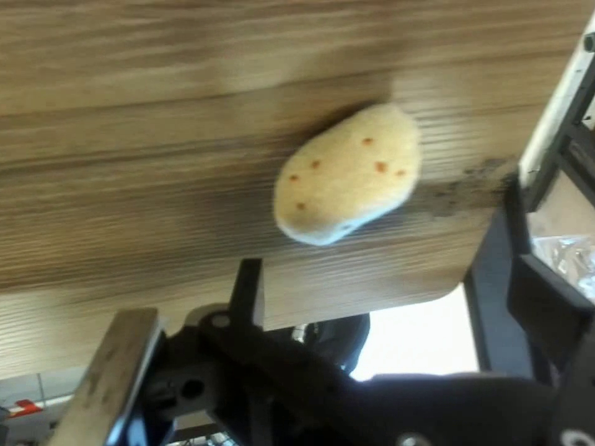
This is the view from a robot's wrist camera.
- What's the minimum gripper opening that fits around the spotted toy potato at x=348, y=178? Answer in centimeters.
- 4cm
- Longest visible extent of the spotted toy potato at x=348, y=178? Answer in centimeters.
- 6cm
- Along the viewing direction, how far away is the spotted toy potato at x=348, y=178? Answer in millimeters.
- 158mm
